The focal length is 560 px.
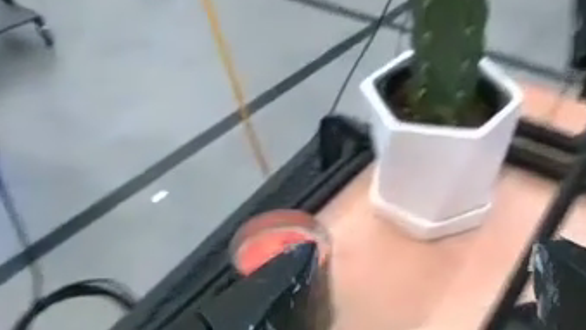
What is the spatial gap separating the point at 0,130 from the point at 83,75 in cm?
42.8

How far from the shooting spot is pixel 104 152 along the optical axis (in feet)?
6.862

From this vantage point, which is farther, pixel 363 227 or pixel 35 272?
pixel 35 272

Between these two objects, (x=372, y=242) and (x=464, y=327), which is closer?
(x=464, y=327)

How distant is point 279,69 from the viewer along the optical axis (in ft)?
8.018

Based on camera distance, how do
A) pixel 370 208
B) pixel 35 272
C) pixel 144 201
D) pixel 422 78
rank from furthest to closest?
pixel 144 201, pixel 35 272, pixel 370 208, pixel 422 78

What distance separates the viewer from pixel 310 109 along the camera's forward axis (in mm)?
2186

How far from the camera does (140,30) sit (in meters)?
2.826

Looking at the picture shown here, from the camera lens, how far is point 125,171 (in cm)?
199.2

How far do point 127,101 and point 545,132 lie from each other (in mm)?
1981

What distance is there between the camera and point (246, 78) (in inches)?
94.93

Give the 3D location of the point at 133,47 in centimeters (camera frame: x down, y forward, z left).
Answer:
(-54.1, 268.8, 71.6)

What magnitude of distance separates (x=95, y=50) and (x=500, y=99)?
249.8 cm

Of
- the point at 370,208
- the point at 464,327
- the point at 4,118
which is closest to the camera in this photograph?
the point at 464,327

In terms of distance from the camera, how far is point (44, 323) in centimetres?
148.1

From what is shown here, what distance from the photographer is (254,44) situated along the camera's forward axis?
8.672 feet

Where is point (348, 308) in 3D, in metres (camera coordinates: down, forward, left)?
(0.125, 0.485, -0.049)

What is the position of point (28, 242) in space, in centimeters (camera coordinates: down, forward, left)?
(23.0, 177.6, 77.1)

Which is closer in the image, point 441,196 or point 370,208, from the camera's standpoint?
point 441,196

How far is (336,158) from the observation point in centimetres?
64.6

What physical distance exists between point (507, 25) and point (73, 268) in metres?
2.036

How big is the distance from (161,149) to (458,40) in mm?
1737

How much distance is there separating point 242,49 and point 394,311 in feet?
7.373
